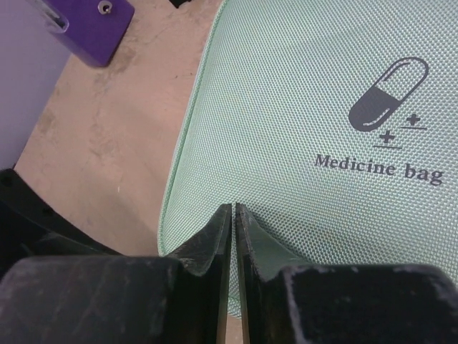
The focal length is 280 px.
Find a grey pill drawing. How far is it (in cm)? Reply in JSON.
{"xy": [406, 74], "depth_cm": 12.4}
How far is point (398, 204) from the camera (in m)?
0.12
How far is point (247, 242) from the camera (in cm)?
9.2
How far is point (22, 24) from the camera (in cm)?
47.7
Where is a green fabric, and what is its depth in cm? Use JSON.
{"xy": [288, 68], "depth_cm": 15.6}
